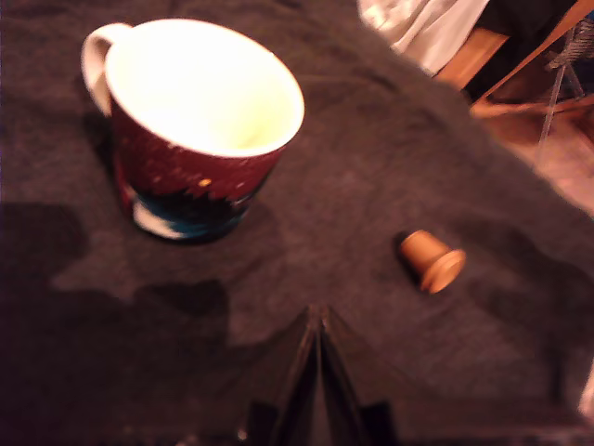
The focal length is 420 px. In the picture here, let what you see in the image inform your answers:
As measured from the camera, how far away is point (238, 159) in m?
0.16

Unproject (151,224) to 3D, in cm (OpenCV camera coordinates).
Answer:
(-7.2, -0.1, 20.3)

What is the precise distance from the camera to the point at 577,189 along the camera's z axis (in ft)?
6.52

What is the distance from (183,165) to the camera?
16.4cm

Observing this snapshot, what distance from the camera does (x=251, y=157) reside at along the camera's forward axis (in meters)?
0.17

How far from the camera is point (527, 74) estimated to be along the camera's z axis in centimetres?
198.3

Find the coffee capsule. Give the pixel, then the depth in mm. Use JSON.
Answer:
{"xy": [432, 260], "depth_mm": 248}

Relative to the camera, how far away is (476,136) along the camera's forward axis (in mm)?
376

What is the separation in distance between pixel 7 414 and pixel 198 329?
0.250 ft

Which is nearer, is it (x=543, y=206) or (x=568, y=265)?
(x=568, y=265)

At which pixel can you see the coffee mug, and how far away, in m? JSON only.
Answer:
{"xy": [200, 120], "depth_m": 0.222}

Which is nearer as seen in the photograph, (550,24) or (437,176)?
(437,176)

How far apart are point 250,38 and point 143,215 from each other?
0.675ft

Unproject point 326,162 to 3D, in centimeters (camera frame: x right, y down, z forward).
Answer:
(1.8, -4.5, 29.0)

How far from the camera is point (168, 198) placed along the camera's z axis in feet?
0.60

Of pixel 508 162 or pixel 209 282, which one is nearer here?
pixel 209 282

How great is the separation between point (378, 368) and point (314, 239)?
0.16 metres

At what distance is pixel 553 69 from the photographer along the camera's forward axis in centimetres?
183.7

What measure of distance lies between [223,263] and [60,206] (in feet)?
0.27
